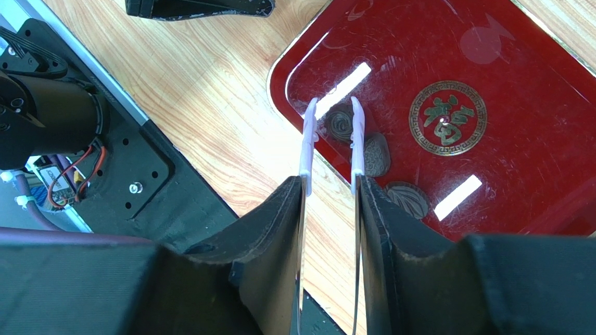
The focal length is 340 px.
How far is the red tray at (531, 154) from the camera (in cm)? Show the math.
Real size ~ 24.3 cm
Edges: (330, 3), (592, 232)
Size in the image = sqrt((592 - 330)**2 + (232 - 3)**2) = 348 px
Distance from the camera = focal length * real size / size in the image = 340 * 24.3 / 348 = 23.7 cm
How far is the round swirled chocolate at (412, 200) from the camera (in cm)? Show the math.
Real size ~ 3.3 cm
Edges: (389, 183), (427, 211)
Size in the image = sqrt((427 - 389)**2 + (211 - 183)**2) = 47 px
Distance from the camera = focal length * real size / size in the image = 340 * 3.3 / 47 = 23.9 cm
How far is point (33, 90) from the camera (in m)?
0.24
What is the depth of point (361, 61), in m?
0.26
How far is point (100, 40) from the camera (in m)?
0.30
